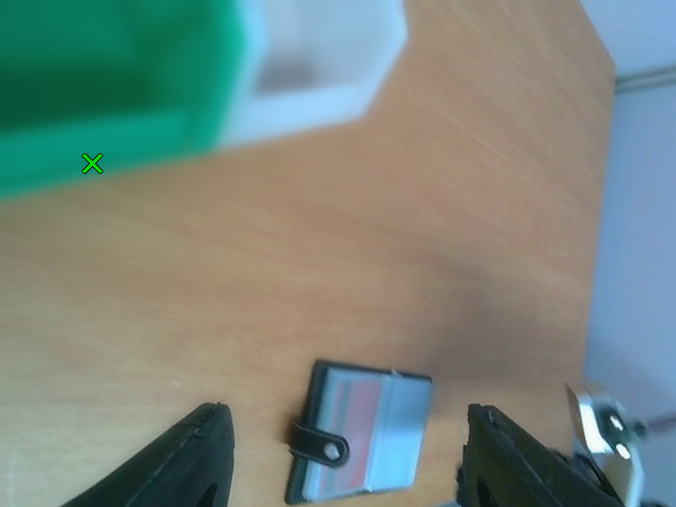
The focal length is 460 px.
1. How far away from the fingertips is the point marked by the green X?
approx 6.5 in
